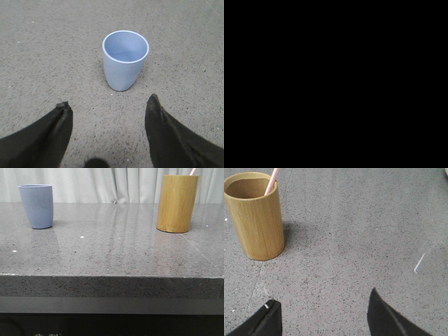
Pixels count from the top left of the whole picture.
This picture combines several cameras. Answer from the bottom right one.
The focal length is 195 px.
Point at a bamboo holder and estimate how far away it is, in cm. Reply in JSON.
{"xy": [255, 215], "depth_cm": 28.8}
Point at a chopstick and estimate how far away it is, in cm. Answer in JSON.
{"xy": [272, 181], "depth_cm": 29.9}
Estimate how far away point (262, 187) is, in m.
0.330
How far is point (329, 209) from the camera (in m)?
0.478
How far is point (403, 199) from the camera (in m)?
0.516
